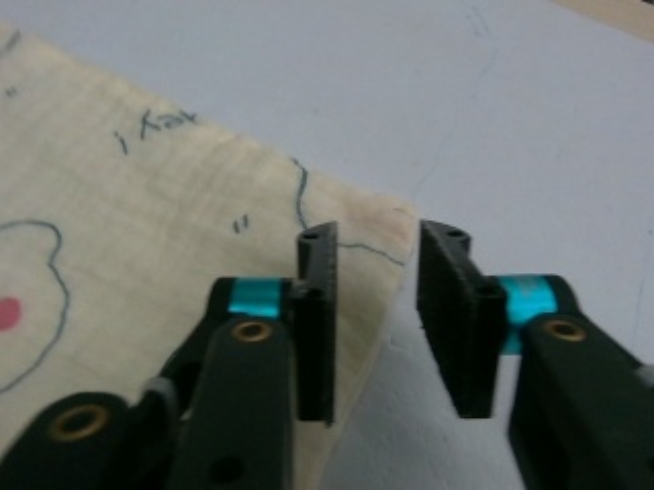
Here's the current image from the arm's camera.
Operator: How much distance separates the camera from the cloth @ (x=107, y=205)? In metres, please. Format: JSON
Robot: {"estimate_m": 0.128}
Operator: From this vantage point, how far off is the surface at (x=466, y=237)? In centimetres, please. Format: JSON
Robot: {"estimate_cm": 9.1}
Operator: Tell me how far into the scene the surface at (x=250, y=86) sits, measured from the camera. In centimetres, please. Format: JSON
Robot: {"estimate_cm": 15.6}
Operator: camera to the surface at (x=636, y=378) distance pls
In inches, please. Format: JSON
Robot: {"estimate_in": 2.2}
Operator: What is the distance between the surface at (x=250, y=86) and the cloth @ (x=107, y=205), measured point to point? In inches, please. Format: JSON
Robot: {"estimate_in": 2.5}
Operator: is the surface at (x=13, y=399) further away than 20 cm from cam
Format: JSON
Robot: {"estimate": false}
